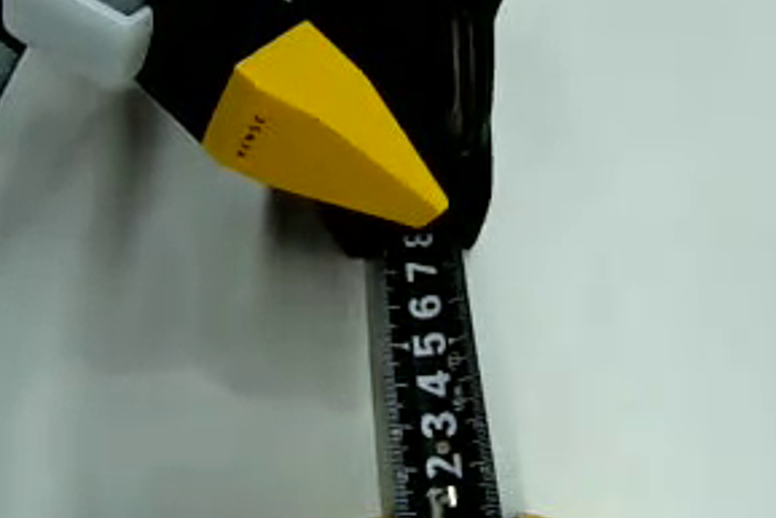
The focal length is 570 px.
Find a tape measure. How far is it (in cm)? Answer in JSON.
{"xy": [433, 433], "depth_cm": 12.4}
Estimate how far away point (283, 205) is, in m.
0.17
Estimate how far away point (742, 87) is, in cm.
18.8
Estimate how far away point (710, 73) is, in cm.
19.0
